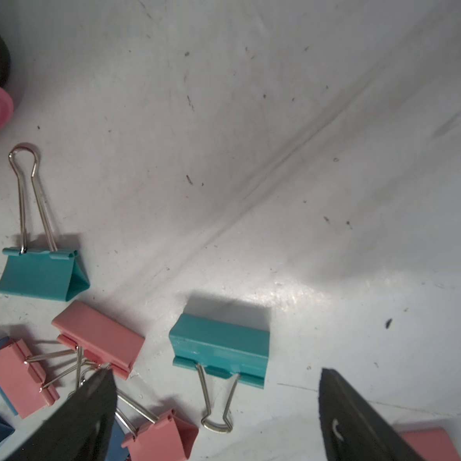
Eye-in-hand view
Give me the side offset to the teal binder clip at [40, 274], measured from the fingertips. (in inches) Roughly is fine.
It comes to 4 in to the left.
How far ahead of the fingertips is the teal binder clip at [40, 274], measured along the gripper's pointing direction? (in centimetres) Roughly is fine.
Close to 6 cm.
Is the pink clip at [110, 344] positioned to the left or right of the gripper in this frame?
Should be left.
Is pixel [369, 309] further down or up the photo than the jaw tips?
Pixel [369, 309] is further up in the photo.
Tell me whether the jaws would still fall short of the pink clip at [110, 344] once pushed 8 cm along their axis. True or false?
False
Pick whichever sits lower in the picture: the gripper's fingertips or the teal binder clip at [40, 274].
In the picture, the gripper's fingertips appear lower than the teal binder clip at [40, 274].
